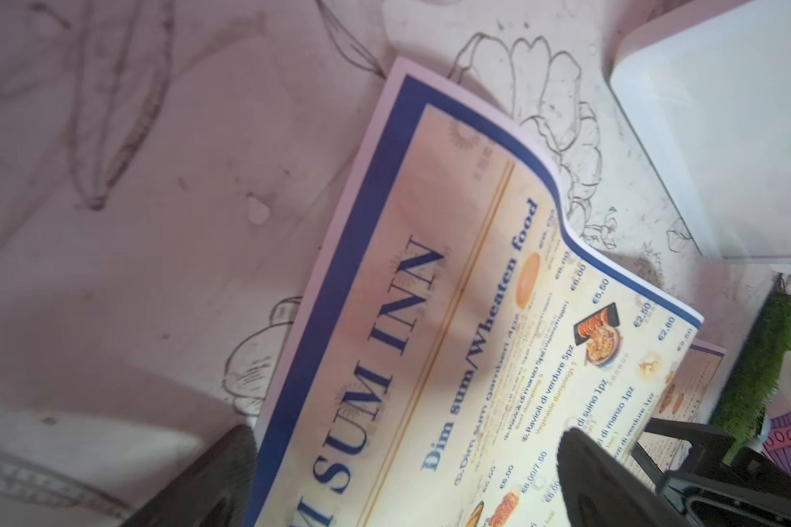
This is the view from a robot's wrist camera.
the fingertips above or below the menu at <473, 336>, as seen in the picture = Below
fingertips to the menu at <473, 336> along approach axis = 1.0 in
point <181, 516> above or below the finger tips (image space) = Below
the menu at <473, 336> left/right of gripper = Right
